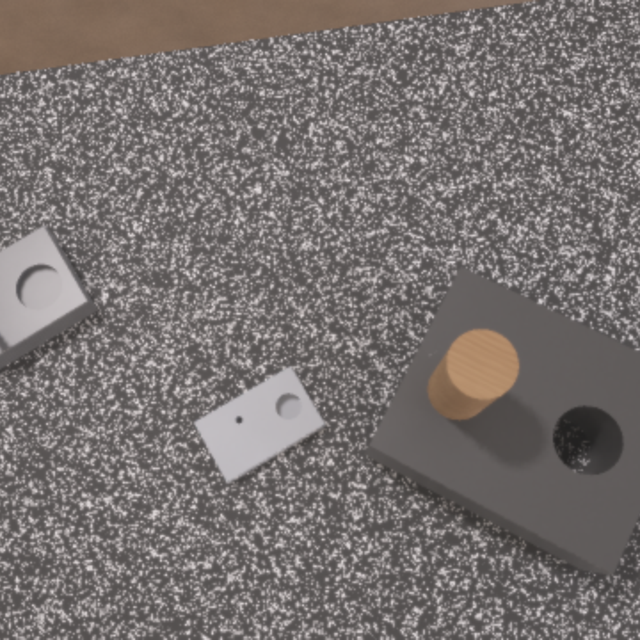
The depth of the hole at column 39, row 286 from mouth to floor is 0.006 m.
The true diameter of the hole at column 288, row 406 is 0.014 m.
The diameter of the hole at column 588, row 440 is 0.032 m.
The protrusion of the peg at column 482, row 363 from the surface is 0.069 m.
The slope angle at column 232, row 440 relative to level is 0 deg.
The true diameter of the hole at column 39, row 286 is 0.026 m.
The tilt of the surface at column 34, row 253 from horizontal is 0 deg.
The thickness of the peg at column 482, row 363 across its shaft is 0.029 m.
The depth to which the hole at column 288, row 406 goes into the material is 0.007 m.
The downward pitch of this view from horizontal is 76 deg.
